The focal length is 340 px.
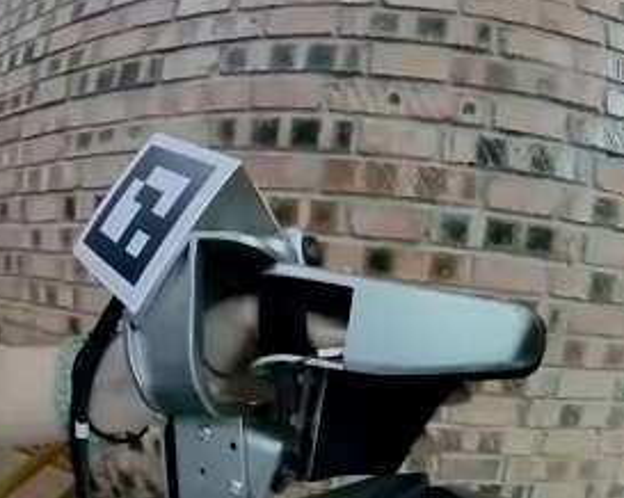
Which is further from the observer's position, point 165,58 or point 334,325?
point 165,58

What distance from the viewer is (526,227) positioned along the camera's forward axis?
0.440m

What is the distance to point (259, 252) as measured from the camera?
122 millimetres

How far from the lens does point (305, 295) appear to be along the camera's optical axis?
0.121m

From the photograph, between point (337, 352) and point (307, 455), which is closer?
point (337, 352)

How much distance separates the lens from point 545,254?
0.433 m

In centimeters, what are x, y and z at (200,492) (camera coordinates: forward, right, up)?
(11.2, -4.7, -8.6)

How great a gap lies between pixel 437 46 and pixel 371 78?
0.365 ft

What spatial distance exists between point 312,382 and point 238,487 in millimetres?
50

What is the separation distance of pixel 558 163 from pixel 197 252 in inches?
20.21

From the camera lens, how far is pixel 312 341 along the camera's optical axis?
11.7cm

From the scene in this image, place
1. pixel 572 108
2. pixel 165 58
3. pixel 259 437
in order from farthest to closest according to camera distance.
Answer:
pixel 165 58 → pixel 572 108 → pixel 259 437

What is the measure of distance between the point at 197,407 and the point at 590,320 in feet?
1.839

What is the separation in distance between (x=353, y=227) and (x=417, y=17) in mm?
342

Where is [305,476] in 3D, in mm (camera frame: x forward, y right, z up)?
(143, -9, -105)

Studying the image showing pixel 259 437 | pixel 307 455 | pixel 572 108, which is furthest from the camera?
pixel 572 108

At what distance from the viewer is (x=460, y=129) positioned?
0.467 metres

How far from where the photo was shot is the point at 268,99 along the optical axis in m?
0.548

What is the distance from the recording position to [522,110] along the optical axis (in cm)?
43.6

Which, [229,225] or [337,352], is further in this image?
[229,225]

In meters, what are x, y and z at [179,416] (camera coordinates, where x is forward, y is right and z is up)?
(0.120, -0.051, -0.058)

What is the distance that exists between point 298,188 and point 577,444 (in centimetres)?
65.6

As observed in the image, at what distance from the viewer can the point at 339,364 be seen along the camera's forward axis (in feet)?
0.354
